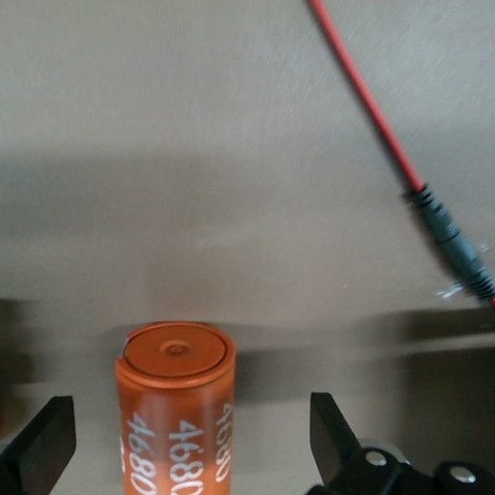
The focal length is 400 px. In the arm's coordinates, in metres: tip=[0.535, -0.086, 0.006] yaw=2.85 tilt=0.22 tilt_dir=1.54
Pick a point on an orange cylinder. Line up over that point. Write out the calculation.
Orange cylinder: at (174, 408)
Spot straight below the gripper: (194, 403)
Offset right in the image ≈ -0.006 m
Offset up in the image ≈ 0.017 m
Image right, in the arm's axes = (cos(yaw), sin(yaw)) = (cos(2.85), sin(2.85)) = (-0.958, 0.287)
Image up, in the arm's axes = (-sin(yaw), cos(yaw)) = (-0.287, -0.958)
Move = offset right × image right + offset up × image up = -0.006 × (-0.958, 0.287) + 0.017 × (-0.287, -0.958) = (0.001, -0.018) m
Target = tip + move = (0.535, -0.086) + (0.001, -0.018) = (0.536, -0.104) m
Length of the move = √(0.001² + (-0.018)²) = 0.018 m
Lined up to begin with (within 0.02 m)? 0.018 < 0.02, so yes
